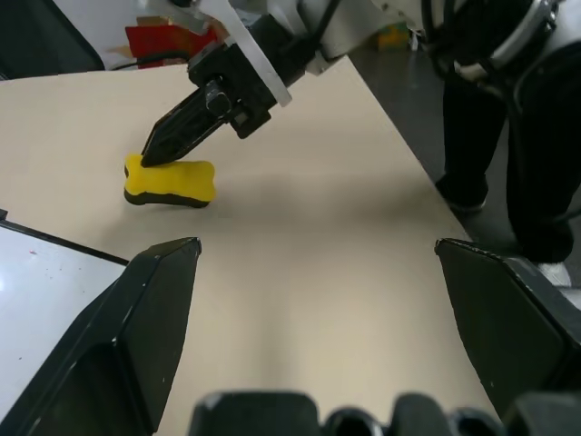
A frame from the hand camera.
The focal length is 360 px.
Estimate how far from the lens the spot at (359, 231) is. 0.263 metres
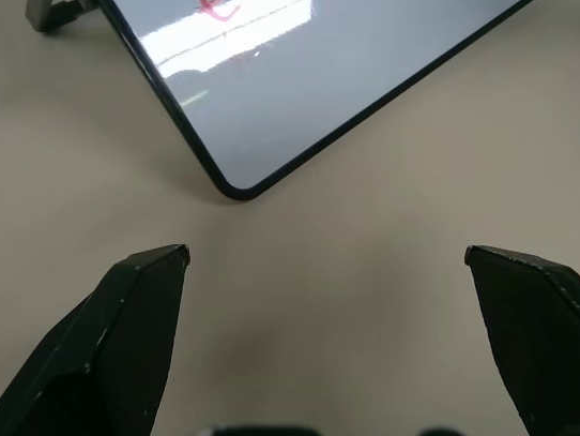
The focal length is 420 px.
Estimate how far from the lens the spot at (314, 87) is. 0.188 metres
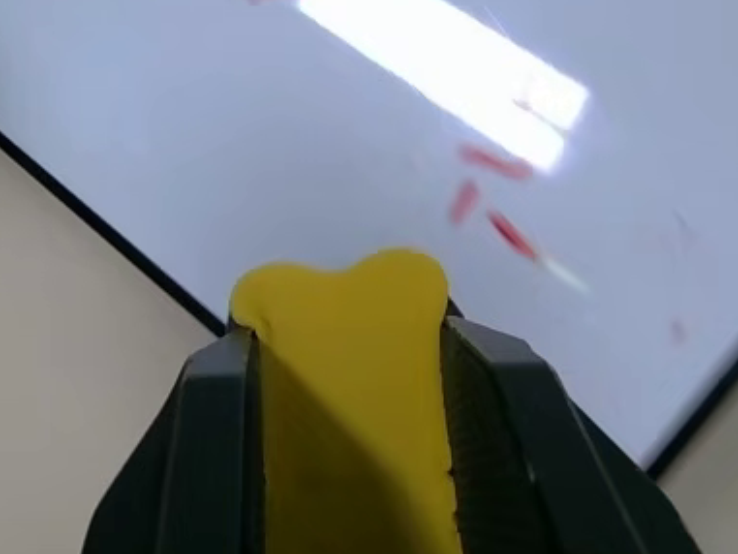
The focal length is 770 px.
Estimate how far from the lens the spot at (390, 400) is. 0.096 metres
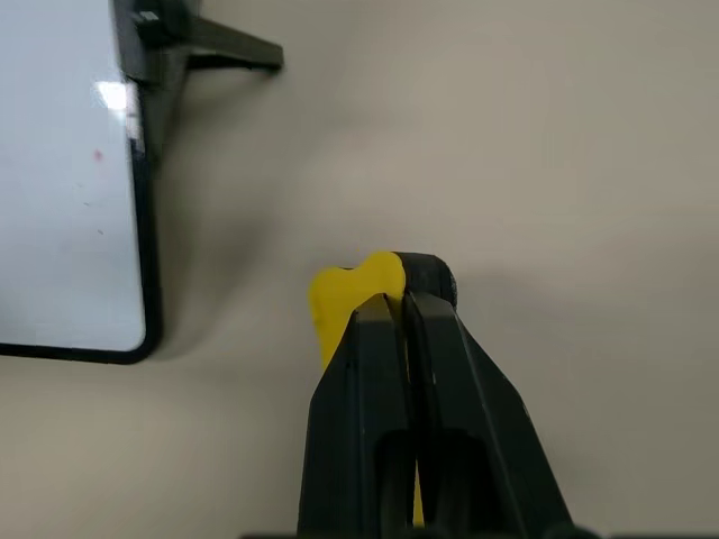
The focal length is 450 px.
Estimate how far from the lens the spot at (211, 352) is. 0.156 metres
